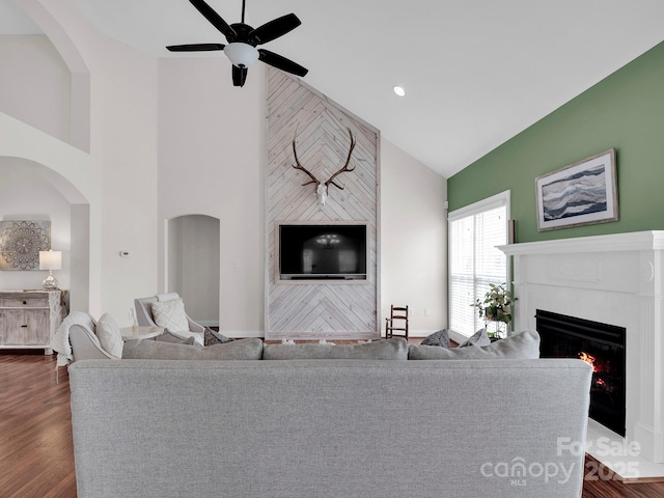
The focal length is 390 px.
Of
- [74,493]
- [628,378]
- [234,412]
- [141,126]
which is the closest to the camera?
[234,412]

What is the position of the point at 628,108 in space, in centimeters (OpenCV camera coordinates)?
(204, -97, 269)

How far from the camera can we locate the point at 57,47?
493 centimetres

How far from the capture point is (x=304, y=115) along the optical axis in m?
6.36

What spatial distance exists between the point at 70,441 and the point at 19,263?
13.0 ft

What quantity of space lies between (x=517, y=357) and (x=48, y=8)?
5.93m

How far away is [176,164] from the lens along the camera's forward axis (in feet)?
20.7

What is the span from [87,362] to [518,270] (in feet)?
12.1

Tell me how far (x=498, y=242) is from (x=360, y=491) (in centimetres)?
375

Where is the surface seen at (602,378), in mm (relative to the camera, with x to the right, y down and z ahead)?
(2042, 976, 2955)

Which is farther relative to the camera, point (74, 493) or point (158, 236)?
point (158, 236)

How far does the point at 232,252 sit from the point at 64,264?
237 centimetres

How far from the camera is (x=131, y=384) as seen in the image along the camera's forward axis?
1.71 meters

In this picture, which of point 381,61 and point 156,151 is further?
point 156,151

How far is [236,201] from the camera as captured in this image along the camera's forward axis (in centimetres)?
636

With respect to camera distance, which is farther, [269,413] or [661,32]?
[661,32]

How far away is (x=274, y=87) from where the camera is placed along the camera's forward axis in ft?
20.9

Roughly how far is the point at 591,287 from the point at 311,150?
4522 mm

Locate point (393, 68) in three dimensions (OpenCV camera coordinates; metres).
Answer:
(0.67, -1.96, 4.26)

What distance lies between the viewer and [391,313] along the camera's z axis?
6.09m

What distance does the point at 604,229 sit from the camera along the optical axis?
9.56 ft

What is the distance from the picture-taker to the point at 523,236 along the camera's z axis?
409cm

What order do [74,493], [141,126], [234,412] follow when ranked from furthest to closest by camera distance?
[141,126], [74,493], [234,412]
